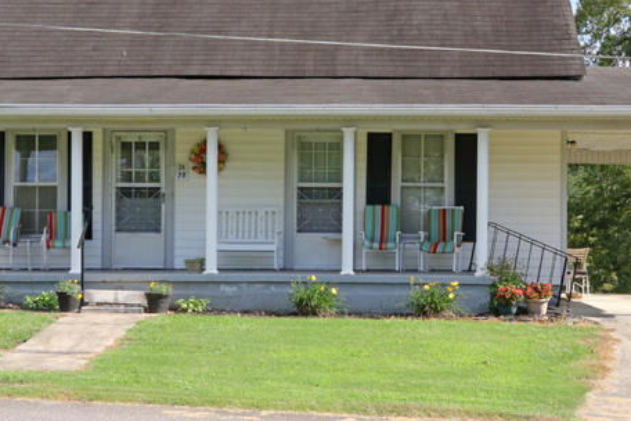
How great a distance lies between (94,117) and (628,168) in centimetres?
1851

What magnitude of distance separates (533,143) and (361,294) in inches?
136

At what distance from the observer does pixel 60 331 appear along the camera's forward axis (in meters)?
10.6

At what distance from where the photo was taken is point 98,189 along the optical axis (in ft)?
44.2

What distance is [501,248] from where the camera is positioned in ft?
44.5

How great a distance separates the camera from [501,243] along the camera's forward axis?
1353 centimetres

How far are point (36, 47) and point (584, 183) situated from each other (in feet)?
61.1

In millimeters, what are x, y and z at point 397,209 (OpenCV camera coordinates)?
(1142, -12, 13122)

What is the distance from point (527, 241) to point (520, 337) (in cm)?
270

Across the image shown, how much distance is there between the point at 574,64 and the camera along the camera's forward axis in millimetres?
13845

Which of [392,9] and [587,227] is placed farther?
[587,227]

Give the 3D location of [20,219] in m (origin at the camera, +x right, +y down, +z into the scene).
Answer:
(-4.16, 0.12, 13.42)

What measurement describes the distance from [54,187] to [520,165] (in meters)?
6.66

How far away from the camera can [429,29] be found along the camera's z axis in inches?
578

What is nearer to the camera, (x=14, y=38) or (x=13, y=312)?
(x=13, y=312)

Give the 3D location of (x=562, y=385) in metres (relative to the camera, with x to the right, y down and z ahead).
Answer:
(2.18, 1.54, 8.42)

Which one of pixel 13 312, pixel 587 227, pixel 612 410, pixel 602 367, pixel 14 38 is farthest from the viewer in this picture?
pixel 587 227

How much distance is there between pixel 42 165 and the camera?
44.5 ft

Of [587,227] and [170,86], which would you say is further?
[587,227]

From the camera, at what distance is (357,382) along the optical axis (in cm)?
830

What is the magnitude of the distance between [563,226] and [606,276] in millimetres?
15060

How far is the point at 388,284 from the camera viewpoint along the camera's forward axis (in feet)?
40.5

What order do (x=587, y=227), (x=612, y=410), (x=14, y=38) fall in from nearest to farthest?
(x=612, y=410)
(x=14, y=38)
(x=587, y=227)
